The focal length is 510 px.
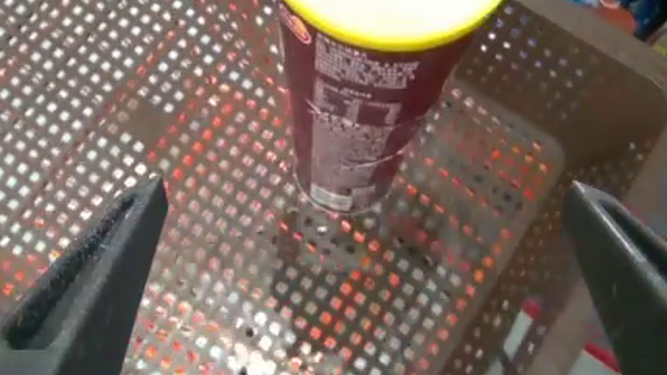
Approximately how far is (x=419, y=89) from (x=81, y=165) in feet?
0.91

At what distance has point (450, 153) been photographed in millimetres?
358

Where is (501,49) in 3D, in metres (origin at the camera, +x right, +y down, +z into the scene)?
(0.112, -0.092, 0.346)

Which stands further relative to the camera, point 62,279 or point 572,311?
point 572,311

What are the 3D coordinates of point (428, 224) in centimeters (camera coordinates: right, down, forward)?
(6.4, 2.5, 33.9)

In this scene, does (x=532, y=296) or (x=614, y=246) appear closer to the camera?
(x=614, y=246)

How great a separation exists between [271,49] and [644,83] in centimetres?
24.0

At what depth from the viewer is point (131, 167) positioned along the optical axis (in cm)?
35.0

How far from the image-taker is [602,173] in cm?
30.2

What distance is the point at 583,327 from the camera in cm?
24.6

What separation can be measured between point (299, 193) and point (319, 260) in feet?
0.15

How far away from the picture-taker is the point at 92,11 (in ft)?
1.25

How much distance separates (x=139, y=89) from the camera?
0.37m

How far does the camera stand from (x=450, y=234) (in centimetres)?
33.6

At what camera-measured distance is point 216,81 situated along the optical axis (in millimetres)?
369

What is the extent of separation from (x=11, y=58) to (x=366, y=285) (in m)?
0.30

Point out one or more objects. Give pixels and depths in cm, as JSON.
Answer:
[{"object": "can", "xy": [361, 80], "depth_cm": 15.7}]

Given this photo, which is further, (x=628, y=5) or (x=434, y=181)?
(x=628, y=5)
